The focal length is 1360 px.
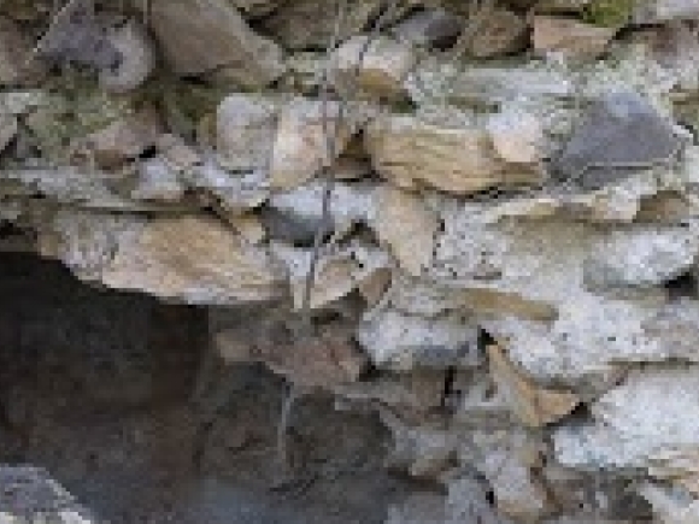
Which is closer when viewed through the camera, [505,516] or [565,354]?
[565,354]

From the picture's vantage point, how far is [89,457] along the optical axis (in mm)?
3982

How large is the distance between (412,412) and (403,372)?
164 millimetres

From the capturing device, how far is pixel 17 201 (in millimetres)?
3159

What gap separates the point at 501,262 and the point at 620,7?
0.56 m

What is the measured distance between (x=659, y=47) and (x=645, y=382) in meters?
0.67

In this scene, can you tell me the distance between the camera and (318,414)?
3707 millimetres

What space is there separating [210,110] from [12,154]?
0.46 m

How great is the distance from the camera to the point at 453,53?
2778mm

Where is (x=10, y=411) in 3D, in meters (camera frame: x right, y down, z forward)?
(-0.98, 0.43, 4.02)

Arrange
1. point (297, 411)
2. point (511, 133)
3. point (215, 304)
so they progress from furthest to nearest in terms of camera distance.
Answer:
point (297, 411), point (215, 304), point (511, 133)

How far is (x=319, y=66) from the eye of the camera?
2.88 metres

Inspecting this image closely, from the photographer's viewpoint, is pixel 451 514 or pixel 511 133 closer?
pixel 511 133

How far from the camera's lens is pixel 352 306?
3.05 metres

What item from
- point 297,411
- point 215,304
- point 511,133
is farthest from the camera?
point 297,411

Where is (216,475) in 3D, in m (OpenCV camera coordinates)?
(-0.38, 0.60, 3.91)

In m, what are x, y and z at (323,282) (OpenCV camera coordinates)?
(-0.06, 0.04, 2.96)

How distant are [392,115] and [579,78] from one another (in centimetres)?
39

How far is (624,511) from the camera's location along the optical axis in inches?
114

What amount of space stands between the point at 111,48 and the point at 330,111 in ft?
1.66

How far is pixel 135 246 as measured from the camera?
10.2 ft

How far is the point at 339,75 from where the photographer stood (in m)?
2.83

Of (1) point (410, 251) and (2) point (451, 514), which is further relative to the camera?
(2) point (451, 514)
